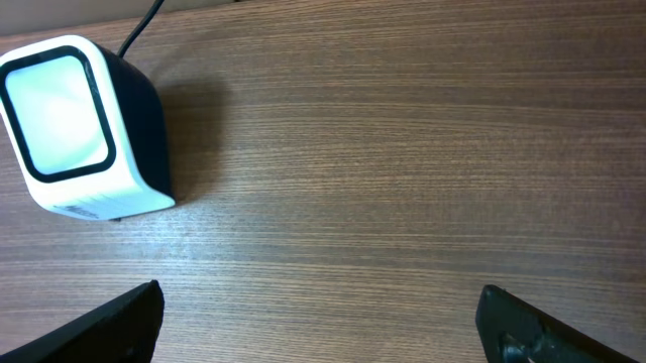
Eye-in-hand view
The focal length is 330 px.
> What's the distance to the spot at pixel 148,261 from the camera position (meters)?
~0.277m
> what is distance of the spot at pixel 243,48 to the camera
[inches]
~11.5in
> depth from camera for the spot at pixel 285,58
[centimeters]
~28.5cm
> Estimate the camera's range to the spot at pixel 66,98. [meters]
~0.220m
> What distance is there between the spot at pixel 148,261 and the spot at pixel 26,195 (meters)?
~0.148m
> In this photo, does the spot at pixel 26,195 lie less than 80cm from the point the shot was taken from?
Yes
